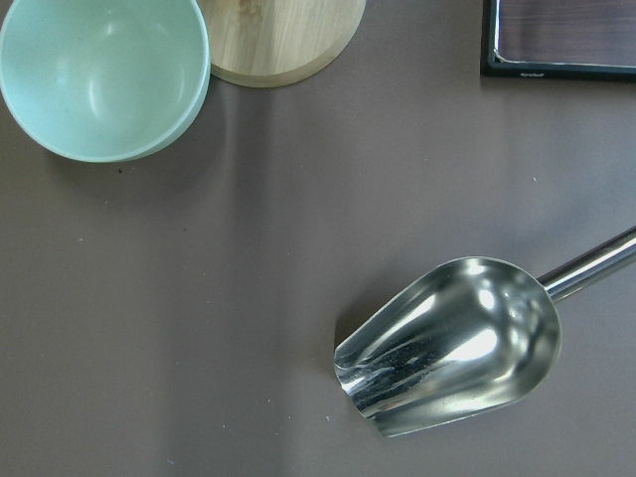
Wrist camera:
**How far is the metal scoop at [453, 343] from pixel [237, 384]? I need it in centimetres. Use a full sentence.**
The straight-line distance between the metal scoop at [453, 343] and pixel [237, 384] is 15.6 cm.

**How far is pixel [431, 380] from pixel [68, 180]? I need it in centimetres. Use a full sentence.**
The straight-line distance between pixel [431, 380] and pixel [68, 180] is 29.8 cm.

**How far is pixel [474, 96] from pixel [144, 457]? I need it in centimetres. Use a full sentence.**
The straight-line distance between pixel [474, 96] and pixel [144, 457] is 35.5 cm.

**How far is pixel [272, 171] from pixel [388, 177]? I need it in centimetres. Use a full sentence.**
The straight-line distance between pixel [272, 171] and pixel [388, 177] is 8.4 cm.

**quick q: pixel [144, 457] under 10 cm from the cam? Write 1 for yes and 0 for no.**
0

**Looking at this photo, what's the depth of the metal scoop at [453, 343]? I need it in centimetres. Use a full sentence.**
Along the camera's viewing axis, the metal scoop at [453, 343] is 30.6 cm out.

